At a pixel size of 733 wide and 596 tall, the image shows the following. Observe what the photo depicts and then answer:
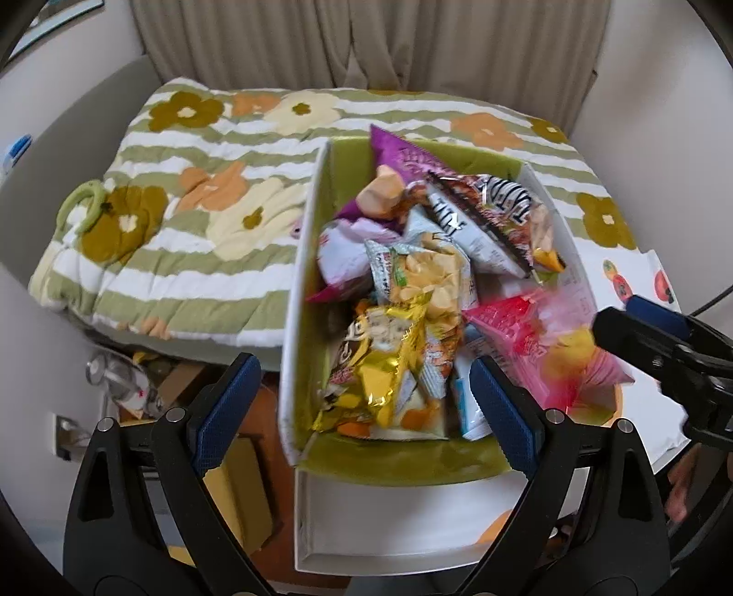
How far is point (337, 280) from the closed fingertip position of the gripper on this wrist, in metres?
0.094

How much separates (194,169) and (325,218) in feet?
2.381

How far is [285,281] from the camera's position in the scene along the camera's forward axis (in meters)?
0.573

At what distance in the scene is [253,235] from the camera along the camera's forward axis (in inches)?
25.43

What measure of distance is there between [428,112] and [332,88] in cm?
47.4

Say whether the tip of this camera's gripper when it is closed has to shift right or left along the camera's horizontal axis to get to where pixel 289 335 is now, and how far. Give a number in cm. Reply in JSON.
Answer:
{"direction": "left", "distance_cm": 4.7}

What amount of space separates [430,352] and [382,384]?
1.67 inches

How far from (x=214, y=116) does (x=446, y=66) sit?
0.998m

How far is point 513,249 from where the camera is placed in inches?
8.13

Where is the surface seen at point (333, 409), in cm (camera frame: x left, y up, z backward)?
(2.5, -9.7, -20.1)

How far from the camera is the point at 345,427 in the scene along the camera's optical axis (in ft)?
0.686

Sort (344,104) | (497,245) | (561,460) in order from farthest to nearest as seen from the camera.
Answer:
1. (344,104)
2. (497,245)
3. (561,460)

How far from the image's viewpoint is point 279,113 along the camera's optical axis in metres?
0.870

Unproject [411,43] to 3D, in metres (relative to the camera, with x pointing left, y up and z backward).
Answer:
(-0.190, 1.007, -0.860)

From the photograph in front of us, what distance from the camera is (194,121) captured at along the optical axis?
2.517ft

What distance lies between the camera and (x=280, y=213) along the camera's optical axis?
2.239ft

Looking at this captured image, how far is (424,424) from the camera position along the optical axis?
0.222 m

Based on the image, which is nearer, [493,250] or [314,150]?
[493,250]

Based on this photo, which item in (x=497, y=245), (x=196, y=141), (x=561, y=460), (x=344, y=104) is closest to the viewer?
(x=561, y=460)

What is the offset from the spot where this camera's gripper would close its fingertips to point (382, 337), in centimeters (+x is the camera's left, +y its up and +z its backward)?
(-1.2, -0.2, -5.7)

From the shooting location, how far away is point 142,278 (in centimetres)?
55.7

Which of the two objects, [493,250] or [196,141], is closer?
[493,250]

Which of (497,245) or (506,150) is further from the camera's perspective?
(506,150)

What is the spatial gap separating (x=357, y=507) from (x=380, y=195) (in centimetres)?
31.7

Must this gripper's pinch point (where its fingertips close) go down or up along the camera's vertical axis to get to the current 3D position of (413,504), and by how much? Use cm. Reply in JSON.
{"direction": "down", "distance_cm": 19.5}

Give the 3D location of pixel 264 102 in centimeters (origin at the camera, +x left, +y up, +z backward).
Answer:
(41.6, 73.9, -93.0)

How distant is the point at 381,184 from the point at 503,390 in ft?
0.705
